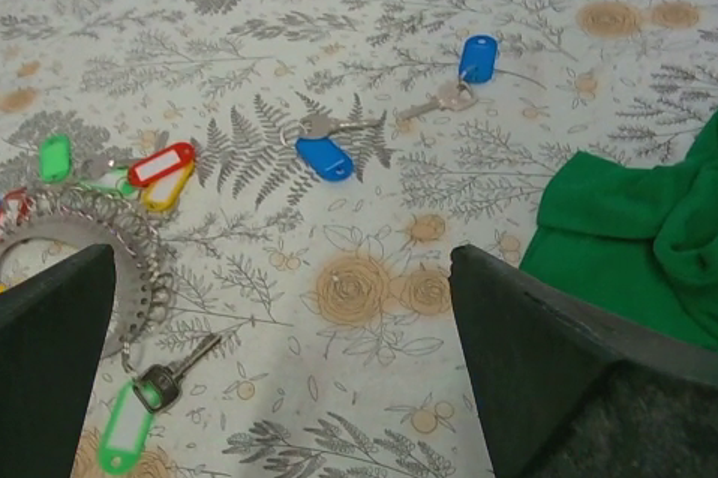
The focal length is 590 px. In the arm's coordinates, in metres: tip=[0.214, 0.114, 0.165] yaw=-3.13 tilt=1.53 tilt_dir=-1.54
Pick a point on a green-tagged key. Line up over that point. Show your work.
Green-tagged key: pixel (122, 426)
Spot straight below the gripper: (362, 432)
Offset right in the image ≈ -0.123 m
Offset up in the image ≈ 0.009 m
Image right, in the arm's axes = (cos(yaw), sin(yaw)) = (cos(-3.13), sin(-3.13)) = (-1.000, -0.012)
Image up, in the arm's axes = (-sin(yaw), cos(yaw)) = (0.012, -1.000)
Move = offset right * image right + offset up * image up = -0.123 * (-1.000, -0.012) + 0.009 * (0.012, -1.000) = (0.123, -0.008) m
New position = tip + move = (0.214, 0.114) + (0.123, -0.008) = (0.337, 0.106) m
Distance to move = sqrt(0.123^2 + (-0.008)^2) = 0.123 m
Lined up already (within 0.02 m)? 0.123 >= 0.02, so no
